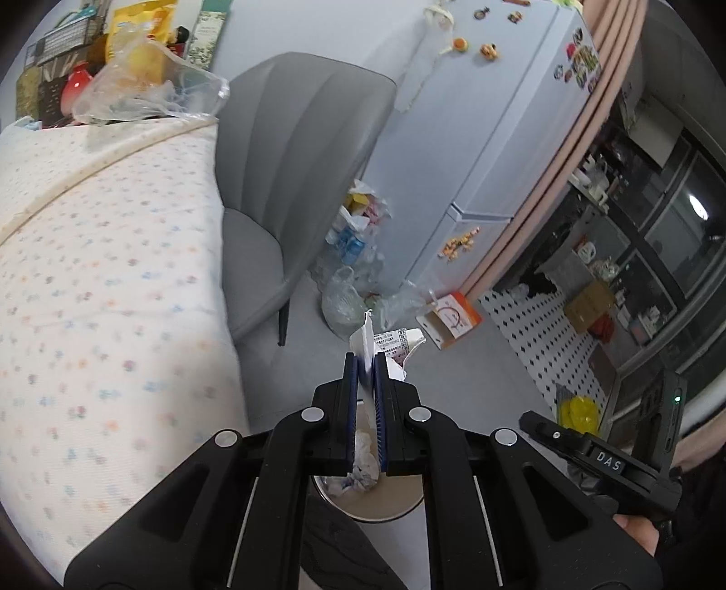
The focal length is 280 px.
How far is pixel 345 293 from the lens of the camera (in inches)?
37.87

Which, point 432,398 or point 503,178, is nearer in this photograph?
point 503,178

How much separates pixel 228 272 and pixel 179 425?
0.496 m

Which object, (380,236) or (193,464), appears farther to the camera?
(380,236)

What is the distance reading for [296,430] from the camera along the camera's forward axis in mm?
70

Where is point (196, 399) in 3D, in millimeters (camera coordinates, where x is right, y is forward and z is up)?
(-93, 127, -61)

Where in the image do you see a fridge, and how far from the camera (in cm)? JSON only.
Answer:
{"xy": [490, 136], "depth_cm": 68.5}

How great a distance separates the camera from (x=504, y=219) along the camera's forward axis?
3.443 feet

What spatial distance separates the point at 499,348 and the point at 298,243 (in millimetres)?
1265

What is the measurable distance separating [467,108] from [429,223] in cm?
43.8

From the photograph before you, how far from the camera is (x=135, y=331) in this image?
13.3cm

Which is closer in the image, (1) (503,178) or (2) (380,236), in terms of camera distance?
(1) (503,178)

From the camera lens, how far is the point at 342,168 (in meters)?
0.461

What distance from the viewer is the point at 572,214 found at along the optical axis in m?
1.304

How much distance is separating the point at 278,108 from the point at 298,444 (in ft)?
2.342

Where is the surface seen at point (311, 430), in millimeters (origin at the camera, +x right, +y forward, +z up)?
(-15, 72, -40)

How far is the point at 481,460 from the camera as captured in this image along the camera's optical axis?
65 millimetres

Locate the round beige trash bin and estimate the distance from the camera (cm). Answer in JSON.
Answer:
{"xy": [395, 499], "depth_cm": 44.2}

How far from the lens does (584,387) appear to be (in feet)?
4.733

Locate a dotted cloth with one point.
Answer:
(100, 272)
